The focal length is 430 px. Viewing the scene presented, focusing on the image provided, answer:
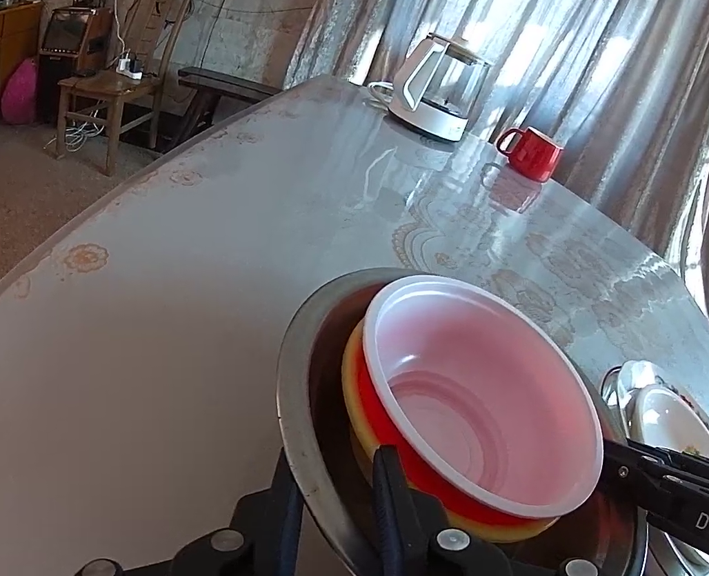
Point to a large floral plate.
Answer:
(665,417)

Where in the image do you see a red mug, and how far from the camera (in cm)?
(530, 152), 71.6 cm

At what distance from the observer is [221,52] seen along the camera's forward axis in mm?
1815

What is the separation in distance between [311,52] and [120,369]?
6.202 ft

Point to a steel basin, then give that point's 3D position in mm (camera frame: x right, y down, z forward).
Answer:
(300, 360), at (-17, 23, 133)

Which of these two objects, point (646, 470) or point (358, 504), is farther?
point (646, 470)

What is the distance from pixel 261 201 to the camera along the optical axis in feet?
1.01

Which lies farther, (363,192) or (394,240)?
(363,192)

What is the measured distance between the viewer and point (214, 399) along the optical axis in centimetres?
17.0

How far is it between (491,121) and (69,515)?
6.390 ft

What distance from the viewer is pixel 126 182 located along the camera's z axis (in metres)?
0.27

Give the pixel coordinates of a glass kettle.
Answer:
(436, 86)

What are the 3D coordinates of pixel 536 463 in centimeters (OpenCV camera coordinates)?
(7.8, 7.1, 15.5)

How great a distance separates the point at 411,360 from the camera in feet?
0.60

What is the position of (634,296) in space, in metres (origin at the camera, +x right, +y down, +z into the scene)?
(0.407, -0.001, 0.518)

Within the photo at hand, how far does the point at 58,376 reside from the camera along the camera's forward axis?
14.7 cm

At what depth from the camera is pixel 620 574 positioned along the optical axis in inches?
4.30

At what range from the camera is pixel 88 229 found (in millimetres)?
221

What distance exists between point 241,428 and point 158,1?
2279 millimetres

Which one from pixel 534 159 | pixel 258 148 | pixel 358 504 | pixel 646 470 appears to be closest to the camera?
pixel 358 504

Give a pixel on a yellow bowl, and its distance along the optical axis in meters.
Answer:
(354, 417), 0.119 meters
